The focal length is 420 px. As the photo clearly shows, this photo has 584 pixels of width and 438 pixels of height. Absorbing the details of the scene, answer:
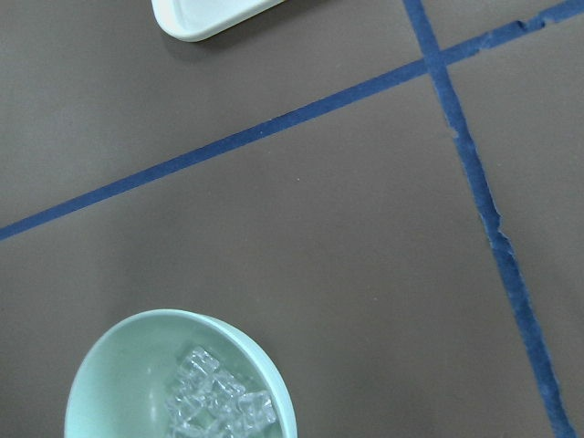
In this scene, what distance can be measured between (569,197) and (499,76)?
0.08 m

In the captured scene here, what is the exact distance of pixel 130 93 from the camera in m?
0.32

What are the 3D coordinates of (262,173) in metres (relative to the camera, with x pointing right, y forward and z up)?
(-0.020, 0.277, 0.029)

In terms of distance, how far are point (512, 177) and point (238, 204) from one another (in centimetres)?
16.4

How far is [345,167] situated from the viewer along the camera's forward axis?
25.9 cm

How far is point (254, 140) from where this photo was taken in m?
0.28

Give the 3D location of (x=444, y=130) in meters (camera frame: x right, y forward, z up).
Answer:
(0.087, 0.242, 0.050)

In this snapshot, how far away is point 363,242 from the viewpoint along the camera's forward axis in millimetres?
251

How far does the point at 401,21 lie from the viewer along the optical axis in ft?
0.84

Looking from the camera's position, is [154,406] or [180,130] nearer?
[154,406]

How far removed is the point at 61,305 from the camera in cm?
32.2

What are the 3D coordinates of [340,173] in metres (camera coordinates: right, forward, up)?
(0.029, 0.260, 0.027)

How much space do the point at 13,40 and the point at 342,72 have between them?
1.000 ft

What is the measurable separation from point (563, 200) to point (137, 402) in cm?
27.2

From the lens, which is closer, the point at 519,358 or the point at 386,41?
the point at 519,358

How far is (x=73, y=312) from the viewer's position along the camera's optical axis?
31.8cm

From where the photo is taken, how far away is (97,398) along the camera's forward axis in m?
0.25

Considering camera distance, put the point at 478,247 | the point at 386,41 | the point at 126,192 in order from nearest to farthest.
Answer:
1. the point at 478,247
2. the point at 386,41
3. the point at 126,192

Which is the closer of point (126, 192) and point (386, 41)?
point (386, 41)

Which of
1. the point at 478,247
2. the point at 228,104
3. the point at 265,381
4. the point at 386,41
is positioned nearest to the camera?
the point at 265,381

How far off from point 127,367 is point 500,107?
0.27 m

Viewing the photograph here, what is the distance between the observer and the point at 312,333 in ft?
0.84
